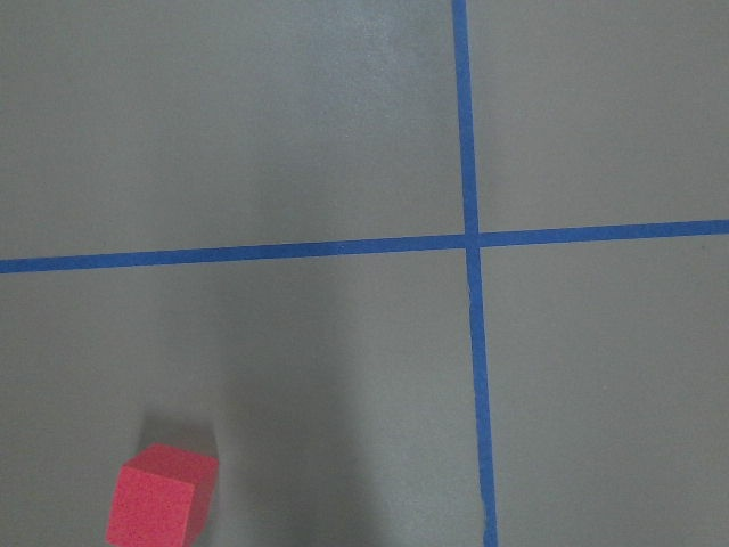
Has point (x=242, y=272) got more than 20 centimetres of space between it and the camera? yes
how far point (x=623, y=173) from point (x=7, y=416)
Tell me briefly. About 48.0 centimetres, straight-line.
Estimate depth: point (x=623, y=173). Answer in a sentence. The depth is 37.2 centimetres.
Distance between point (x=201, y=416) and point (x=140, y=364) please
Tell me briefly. Roughly 5.8 centimetres.
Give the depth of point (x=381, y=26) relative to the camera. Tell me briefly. Looks like 38.0 centimetres.
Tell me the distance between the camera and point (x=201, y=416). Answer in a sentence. Point (x=201, y=416) sits about 38.0 centimetres away.
